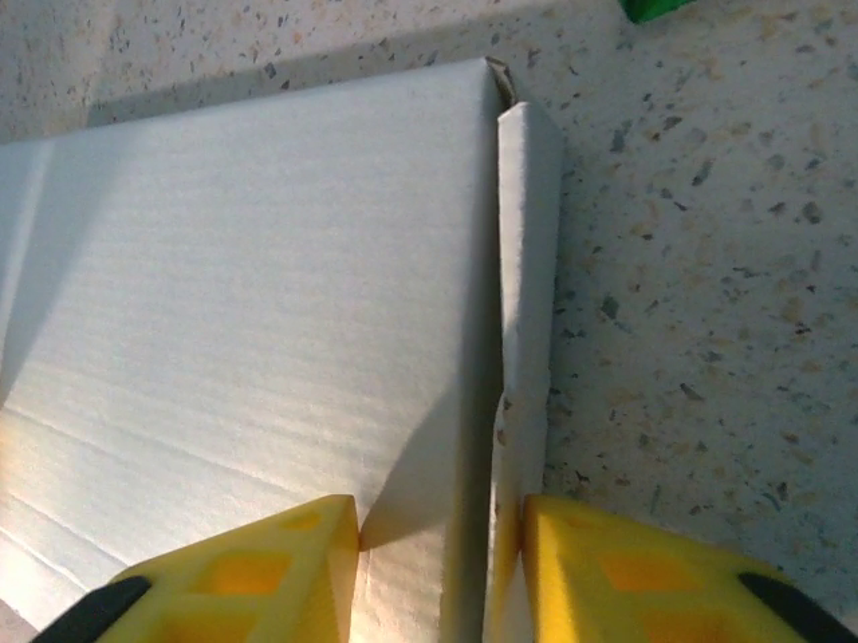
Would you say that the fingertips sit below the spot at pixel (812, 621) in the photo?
No.
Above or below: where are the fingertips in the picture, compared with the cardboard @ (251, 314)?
In the picture, the fingertips are below the cardboard @ (251, 314).
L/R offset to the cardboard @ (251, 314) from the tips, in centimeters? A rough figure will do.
Probably 4 centimeters to the left.
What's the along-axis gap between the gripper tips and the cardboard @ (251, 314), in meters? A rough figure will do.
Looks like 0.03 meters.
